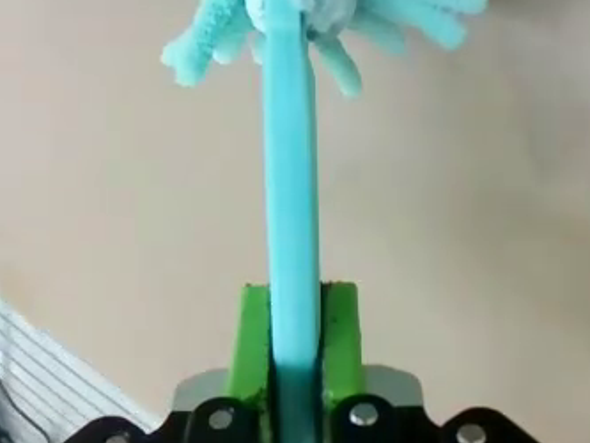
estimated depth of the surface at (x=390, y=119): 9.1 in
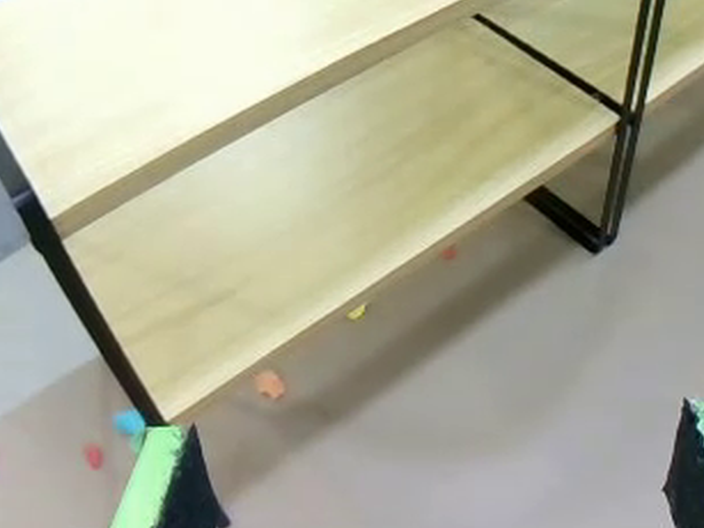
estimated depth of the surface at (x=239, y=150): 24.1 in
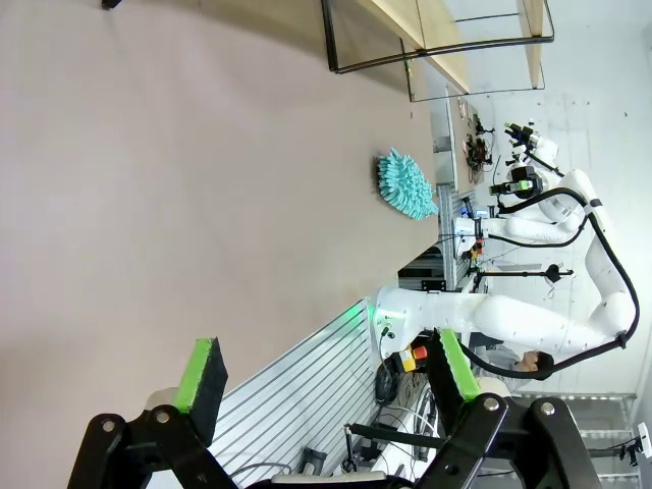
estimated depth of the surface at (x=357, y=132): 25.3 in
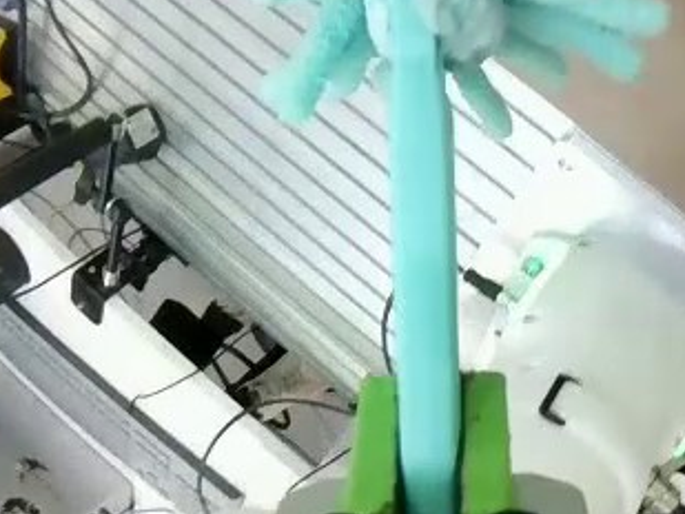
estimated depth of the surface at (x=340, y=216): 26.8 in
